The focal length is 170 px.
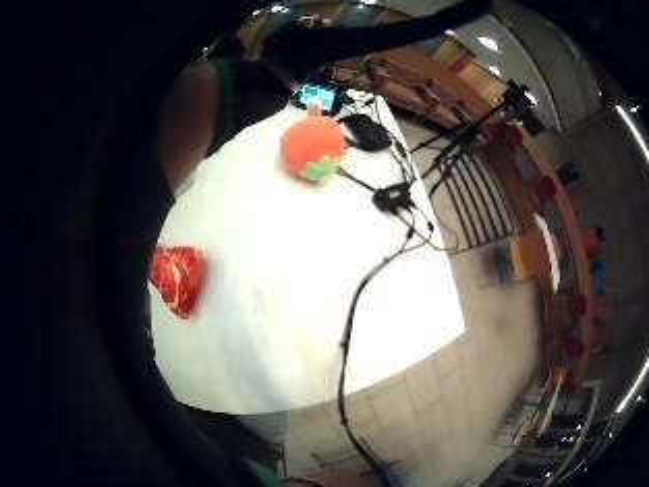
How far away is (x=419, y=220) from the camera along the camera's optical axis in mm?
332

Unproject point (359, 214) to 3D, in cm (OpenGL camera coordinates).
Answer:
(6.6, 5.5, -31.6)

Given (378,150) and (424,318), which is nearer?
(424,318)

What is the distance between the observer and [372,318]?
0.25 metres

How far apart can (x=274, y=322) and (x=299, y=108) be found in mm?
538

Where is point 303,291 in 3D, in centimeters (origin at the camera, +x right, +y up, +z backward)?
(-3.4, -7.2, -25.8)

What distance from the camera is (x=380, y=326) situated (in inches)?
9.78

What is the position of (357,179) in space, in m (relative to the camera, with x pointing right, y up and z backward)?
(0.064, 0.135, -0.338)

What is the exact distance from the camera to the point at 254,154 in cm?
33.7

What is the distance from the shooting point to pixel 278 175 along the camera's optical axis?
32.6cm

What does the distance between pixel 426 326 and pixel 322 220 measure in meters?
0.27

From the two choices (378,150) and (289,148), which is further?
(378,150)

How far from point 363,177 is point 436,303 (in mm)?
310

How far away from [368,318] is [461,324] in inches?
8.67

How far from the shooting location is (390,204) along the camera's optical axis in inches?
11.91

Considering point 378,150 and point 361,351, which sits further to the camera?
point 378,150

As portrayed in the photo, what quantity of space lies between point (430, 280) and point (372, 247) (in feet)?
0.45

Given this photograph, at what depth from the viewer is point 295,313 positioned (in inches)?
9.62

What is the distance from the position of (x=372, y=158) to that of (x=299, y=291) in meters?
0.34

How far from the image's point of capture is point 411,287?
0.28 metres

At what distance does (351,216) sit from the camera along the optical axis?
0.31 metres
